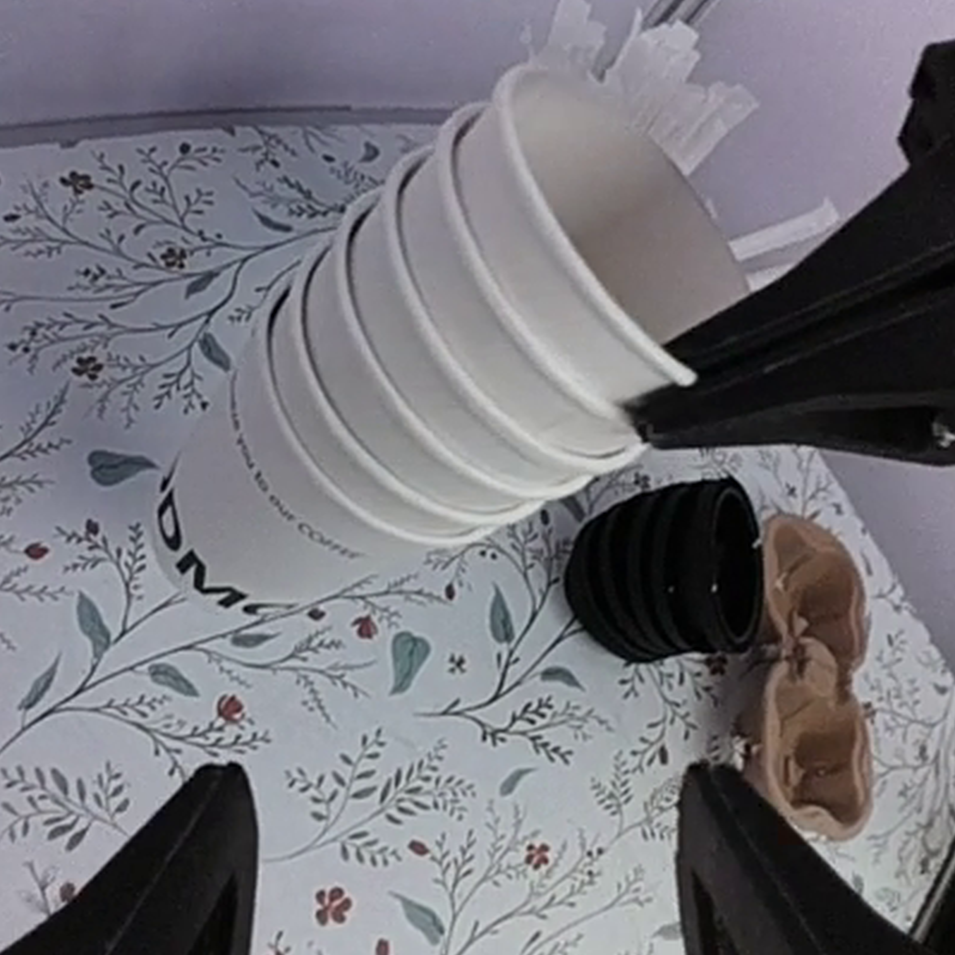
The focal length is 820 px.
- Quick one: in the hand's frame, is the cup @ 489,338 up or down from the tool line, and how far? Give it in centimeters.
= 3.2 up
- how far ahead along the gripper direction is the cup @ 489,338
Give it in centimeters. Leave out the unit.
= 7.6
